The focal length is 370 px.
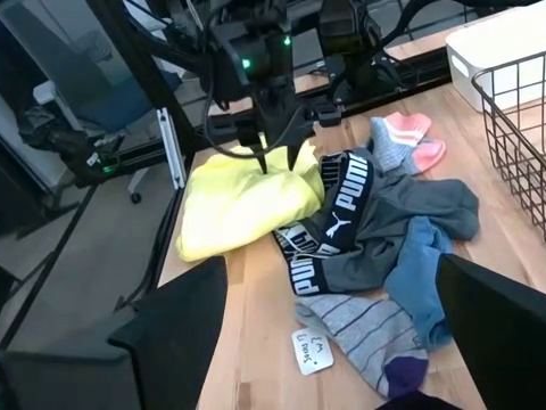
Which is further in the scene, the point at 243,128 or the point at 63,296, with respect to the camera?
the point at 63,296

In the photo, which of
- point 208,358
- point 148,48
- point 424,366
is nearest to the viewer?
point 208,358

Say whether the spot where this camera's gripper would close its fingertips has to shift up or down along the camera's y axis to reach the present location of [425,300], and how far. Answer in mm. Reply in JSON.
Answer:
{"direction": "down", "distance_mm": 68}

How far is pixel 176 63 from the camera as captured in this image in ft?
2.122

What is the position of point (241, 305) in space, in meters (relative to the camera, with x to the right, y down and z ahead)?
(-0.037, 0.122, 0.454)

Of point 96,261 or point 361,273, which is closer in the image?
point 361,273

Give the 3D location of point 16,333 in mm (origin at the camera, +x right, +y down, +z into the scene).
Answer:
(-1258, 630, 1915)

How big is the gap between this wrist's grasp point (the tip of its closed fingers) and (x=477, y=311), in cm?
3.9

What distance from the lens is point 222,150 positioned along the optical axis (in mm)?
500

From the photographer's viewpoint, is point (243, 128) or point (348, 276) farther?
point (243, 128)

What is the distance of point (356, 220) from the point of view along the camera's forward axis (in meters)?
0.435

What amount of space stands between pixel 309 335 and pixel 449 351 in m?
0.138

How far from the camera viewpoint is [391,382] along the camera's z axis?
319 mm

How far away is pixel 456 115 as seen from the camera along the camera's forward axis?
0.559m

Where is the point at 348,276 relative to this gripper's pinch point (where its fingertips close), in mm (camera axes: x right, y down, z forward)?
(65, 60, 297)

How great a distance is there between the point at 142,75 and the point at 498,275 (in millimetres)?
688

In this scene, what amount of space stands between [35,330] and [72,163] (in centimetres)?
147.4

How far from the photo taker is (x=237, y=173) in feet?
1.983

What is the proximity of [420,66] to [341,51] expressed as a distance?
0.160 metres

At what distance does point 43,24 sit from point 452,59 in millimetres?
2360

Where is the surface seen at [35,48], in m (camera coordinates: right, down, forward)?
(-1.237, -0.820, 2.024)

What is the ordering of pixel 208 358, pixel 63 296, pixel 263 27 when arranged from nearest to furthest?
pixel 208 358 < pixel 263 27 < pixel 63 296

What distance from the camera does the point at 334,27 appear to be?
585mm

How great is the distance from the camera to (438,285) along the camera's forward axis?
0.333 ft

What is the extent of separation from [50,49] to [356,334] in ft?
7.863

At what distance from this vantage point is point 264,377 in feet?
1.245

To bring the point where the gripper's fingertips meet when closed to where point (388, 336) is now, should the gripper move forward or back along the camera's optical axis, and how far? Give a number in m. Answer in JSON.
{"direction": "forward", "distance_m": 0.240}
